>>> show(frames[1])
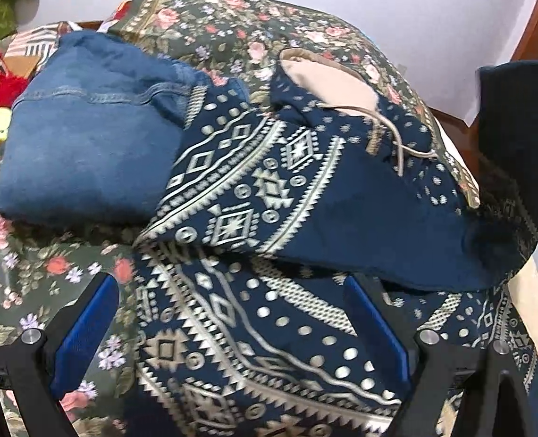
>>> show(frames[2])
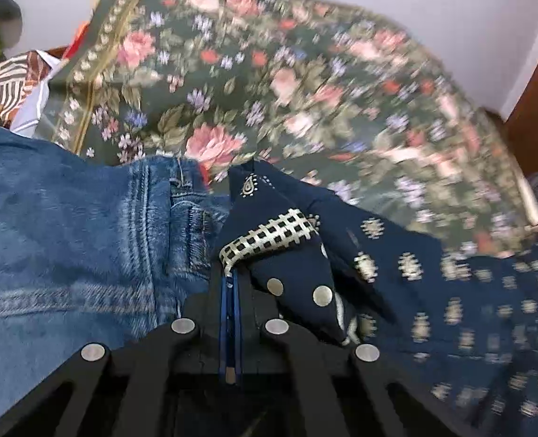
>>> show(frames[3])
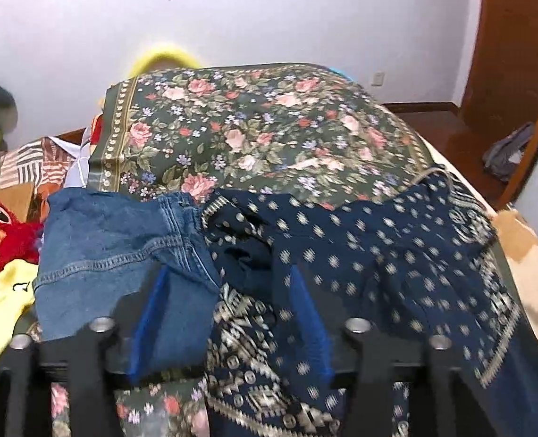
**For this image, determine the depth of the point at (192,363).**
About 25.4 cm from the camera.

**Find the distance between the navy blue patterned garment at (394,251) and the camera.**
I'd say 30.4 cm.

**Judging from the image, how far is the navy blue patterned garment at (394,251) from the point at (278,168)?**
I'd say 29.3 cm.

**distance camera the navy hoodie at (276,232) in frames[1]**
22.7 cm.

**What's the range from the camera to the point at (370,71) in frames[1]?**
About 52.6 cm from the camera.

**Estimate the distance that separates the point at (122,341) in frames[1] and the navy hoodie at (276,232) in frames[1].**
Approximately 15.0 cm.

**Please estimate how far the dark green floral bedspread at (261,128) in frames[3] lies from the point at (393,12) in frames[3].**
It comes to 143.7 cm.

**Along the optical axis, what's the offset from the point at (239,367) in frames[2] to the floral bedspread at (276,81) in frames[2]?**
Just about 27.1 cm.

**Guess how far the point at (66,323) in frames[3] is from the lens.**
Approximately 22.6 cm.

